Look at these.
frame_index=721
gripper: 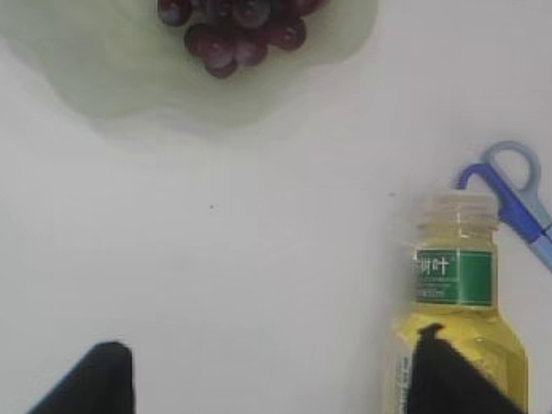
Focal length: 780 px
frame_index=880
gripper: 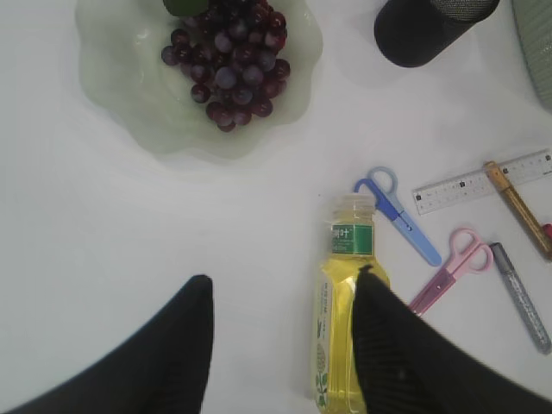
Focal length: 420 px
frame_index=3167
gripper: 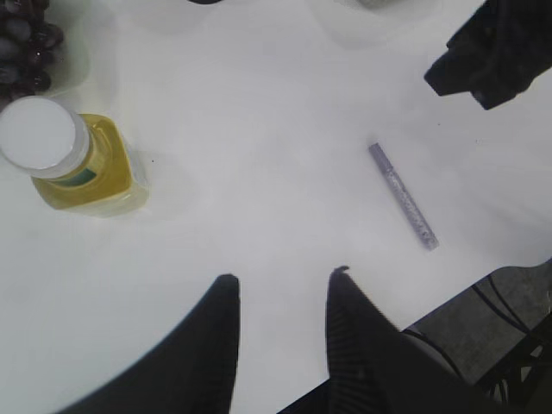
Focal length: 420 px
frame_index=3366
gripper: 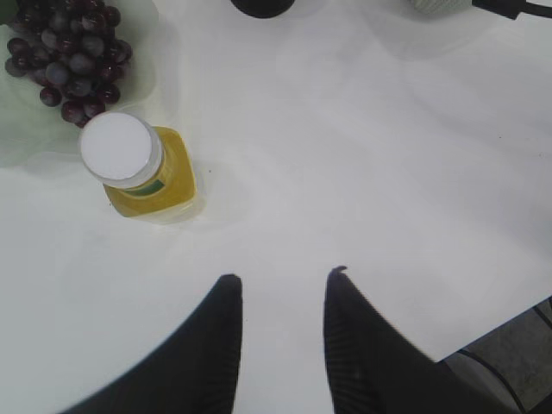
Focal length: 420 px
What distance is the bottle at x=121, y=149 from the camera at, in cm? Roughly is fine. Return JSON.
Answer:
{"value_cm": 22}
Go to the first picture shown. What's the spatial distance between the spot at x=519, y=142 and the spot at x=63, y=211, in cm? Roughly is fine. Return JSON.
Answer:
{"value_cm": 26}
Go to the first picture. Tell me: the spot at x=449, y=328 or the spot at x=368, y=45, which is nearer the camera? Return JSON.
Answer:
{"value": "spot at x=449, y=328"}
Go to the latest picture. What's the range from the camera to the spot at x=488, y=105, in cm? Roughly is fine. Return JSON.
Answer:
{"value_cm": 47}
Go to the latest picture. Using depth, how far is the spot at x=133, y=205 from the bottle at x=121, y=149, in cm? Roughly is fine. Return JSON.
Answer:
{"value_cm": 7}
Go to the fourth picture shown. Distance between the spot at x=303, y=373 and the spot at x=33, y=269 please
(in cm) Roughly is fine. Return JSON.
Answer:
{"value_cm": 28}
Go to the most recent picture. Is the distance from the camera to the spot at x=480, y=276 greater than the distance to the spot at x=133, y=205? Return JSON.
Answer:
{"value": true}
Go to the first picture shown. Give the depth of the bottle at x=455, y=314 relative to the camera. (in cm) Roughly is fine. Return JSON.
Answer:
{"value_cm": 39}
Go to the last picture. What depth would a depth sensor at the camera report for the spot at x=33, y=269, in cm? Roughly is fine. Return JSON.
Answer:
{"value_cm": 41}
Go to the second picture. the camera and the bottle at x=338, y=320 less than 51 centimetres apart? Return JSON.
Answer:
{"value": true}
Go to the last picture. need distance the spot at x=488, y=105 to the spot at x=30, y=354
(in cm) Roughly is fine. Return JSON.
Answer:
{"value_cm": 53}
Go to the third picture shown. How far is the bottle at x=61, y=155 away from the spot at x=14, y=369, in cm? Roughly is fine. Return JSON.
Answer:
{"value_cm": 28}
